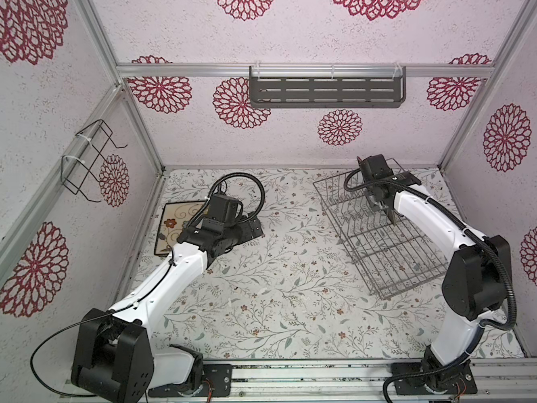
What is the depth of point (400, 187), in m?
0.621
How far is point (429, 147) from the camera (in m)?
1.229
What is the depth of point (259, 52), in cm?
91.5
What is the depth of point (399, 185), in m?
0.621
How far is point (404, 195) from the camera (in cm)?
61.5
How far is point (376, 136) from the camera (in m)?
1.178
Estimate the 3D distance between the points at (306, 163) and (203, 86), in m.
0.504
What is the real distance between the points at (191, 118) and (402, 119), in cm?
78.0
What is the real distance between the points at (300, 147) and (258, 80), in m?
0.345
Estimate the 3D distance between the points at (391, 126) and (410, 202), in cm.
62.6
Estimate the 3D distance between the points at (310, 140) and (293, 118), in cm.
12.3
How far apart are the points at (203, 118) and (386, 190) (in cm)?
73.5
